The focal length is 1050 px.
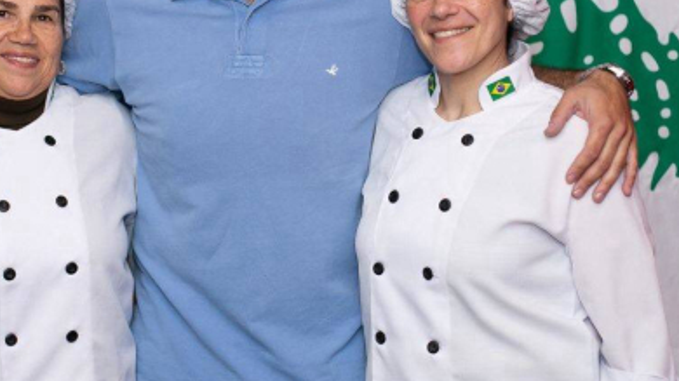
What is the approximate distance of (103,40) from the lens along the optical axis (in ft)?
6.92

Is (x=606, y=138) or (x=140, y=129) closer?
(x=606, y=138)

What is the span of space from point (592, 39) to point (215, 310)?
1289mm

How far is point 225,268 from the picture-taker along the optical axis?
203 cm

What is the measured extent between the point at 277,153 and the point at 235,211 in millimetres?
137

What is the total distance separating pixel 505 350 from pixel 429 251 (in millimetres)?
207

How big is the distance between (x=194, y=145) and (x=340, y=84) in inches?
12.1

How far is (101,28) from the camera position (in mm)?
2114

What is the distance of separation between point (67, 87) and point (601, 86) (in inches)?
40.5

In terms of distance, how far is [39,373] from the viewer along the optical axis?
1.88 meters

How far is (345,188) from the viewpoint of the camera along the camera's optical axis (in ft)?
6.67

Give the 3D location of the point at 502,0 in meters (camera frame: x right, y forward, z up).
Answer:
(0.28, 1.83, 0.33)

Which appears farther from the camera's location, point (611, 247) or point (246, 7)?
point (246, 7)

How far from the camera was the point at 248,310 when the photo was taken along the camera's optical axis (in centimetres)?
204

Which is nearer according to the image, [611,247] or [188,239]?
[611,247]

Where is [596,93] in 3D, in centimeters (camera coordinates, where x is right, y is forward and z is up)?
(44, 181, 17)

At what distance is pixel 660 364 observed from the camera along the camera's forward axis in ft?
5.76

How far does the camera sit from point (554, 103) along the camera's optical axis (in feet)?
6.06

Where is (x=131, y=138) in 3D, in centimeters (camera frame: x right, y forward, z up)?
(-42, 210, 11)

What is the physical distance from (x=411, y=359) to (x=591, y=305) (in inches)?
12.4

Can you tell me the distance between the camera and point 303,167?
6.61 feet
